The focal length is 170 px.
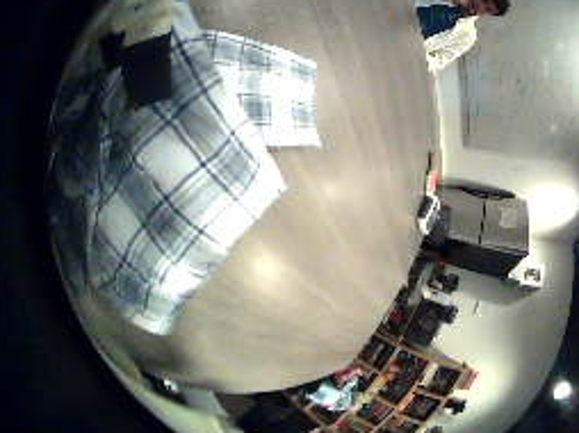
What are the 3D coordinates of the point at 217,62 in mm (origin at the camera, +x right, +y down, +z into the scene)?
(-85, -138, 127)

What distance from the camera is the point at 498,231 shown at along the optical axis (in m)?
0.910

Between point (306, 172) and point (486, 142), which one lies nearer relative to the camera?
point (306, 172)

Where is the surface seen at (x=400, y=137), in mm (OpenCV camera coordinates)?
(279, -200, 346)

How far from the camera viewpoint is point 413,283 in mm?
1853

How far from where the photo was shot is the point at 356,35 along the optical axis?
0.593 feet

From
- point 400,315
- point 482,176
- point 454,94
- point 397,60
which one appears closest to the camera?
point 397,60

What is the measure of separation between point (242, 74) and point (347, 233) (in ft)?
0.996

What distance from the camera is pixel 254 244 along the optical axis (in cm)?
22.7

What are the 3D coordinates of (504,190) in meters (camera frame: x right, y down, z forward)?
(2.378, -0.121, 0.903)

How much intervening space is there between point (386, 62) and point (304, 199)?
36.2 cm

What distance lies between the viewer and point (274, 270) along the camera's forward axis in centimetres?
25.6

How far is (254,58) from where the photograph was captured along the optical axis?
13.9 cm

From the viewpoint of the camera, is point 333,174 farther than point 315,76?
Yes

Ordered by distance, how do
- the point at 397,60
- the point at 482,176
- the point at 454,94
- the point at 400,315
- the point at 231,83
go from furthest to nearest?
the point at 400,315
the point at 482,176
the point at 454,94
the point at 397,60
the point at 231,83

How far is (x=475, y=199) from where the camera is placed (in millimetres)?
1223

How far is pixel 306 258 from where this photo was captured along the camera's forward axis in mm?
284

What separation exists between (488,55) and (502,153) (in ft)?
3.403

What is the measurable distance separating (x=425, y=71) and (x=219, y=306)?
0.874m

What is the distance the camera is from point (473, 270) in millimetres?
1378

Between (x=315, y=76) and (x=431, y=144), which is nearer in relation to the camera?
(x=315, y=76)

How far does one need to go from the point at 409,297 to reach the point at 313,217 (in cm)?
238.5

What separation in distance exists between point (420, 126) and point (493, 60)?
1.388 m
